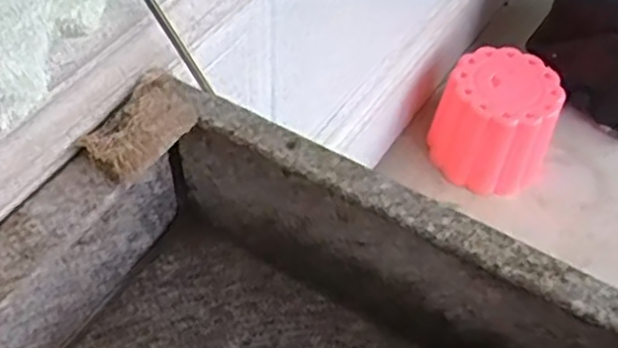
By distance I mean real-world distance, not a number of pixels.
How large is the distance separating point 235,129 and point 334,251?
0.546 ft

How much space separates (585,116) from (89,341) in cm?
127.6

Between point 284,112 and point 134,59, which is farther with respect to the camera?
point 284,112

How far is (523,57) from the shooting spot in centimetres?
153.3

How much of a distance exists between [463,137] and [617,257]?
1.483 feet

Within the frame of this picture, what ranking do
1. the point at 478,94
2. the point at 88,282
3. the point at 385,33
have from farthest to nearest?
the point at 478,94, the point at 385,33, the point at 88,282

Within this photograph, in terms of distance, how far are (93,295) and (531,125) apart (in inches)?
37.99

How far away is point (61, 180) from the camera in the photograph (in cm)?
65.4

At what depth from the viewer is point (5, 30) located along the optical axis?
0.452 m

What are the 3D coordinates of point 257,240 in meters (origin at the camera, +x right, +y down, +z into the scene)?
(-0.059, 0.076, 0.837)

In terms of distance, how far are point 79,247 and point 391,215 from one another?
12.48 inches

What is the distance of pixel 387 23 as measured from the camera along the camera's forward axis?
1.236 meters

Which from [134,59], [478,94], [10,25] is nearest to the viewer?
[10,25]

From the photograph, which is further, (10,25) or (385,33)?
(385,33)

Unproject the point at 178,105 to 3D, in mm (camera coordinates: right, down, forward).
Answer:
(-124, -65, 692)

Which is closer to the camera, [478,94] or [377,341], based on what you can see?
[377,341]

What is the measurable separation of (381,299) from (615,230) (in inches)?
39.07

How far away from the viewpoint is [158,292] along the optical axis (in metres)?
0.819

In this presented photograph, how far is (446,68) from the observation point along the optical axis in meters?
1.684

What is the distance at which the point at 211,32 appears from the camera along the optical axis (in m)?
0.774

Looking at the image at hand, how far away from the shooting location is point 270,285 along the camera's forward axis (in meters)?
0.827

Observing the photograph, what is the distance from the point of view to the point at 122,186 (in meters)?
0.646

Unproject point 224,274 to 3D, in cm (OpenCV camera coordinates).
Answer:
(-9.7, 11.5, 83.4)
